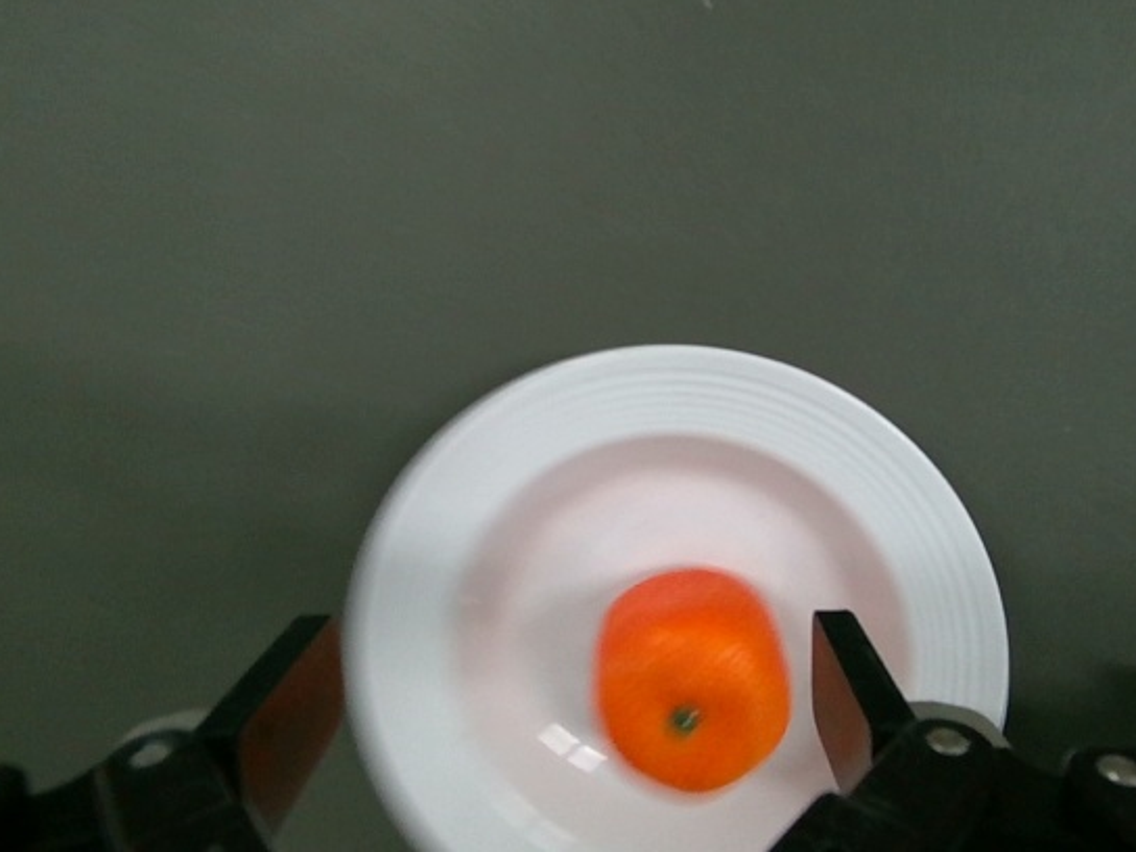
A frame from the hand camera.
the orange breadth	2.5 inches
